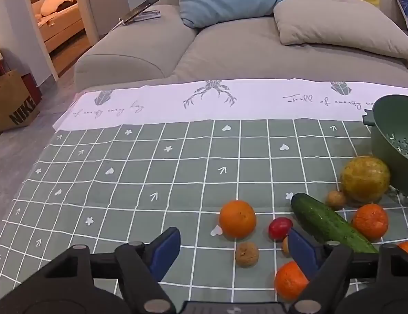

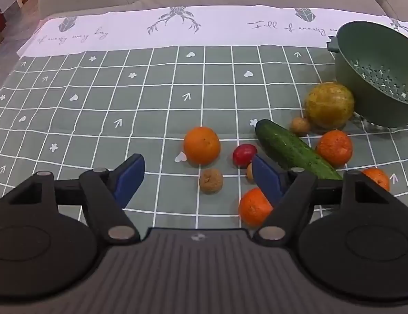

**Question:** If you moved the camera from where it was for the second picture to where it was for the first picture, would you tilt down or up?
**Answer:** up

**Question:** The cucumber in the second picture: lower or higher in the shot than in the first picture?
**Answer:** higher

